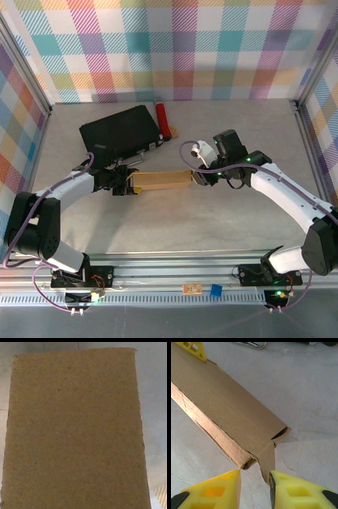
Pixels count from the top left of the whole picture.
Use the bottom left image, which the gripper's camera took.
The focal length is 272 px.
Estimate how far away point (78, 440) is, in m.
0.076
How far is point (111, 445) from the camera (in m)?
0.075
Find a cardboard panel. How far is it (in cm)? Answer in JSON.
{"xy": [73, 464], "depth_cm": 7.4}
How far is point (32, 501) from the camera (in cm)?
7.2
